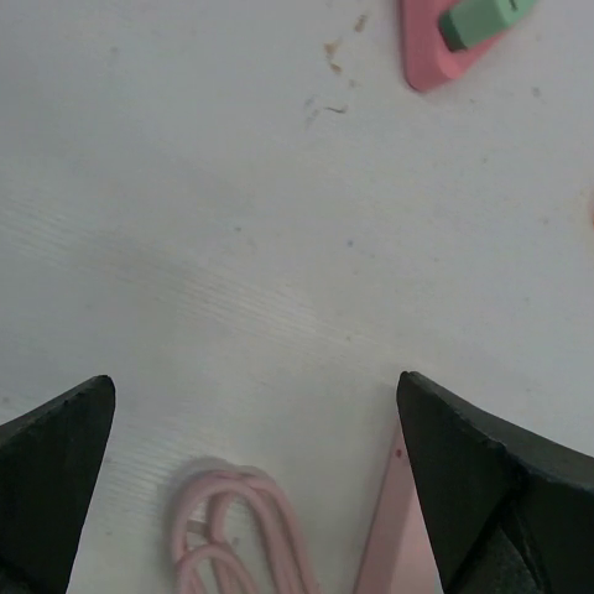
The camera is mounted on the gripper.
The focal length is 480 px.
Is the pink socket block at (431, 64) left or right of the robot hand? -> right
